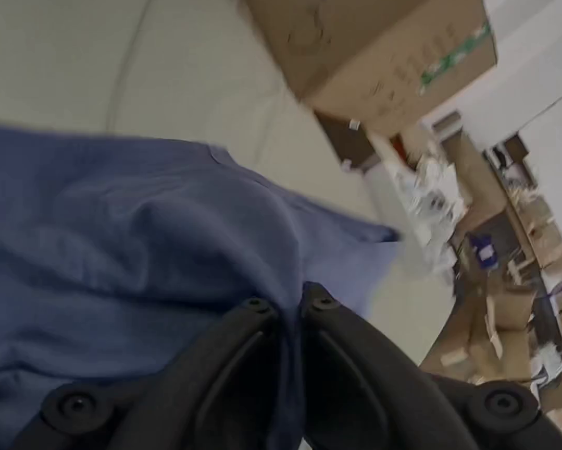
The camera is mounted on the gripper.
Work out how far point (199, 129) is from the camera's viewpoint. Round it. 0.39 metres
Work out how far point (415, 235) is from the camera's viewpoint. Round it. 0.60 metres
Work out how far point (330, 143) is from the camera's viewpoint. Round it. 0.66 metres
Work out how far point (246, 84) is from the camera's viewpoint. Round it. 0.53 metres
